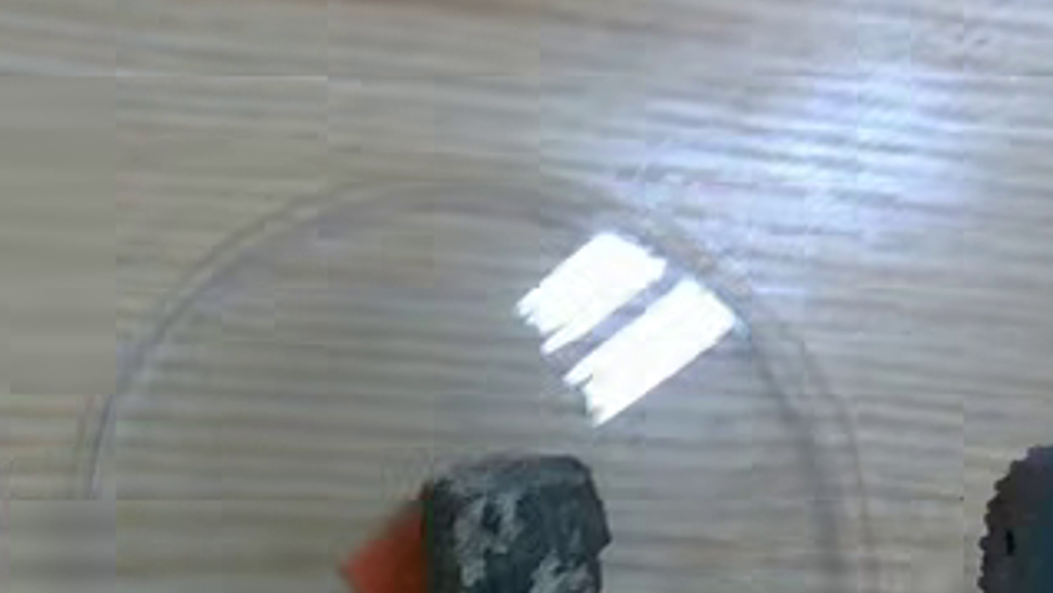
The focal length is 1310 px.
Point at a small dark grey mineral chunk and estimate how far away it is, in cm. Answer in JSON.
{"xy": [514, 528], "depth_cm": 14.2}
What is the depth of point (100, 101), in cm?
16.9
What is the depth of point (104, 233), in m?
0.166
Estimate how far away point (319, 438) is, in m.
0.164
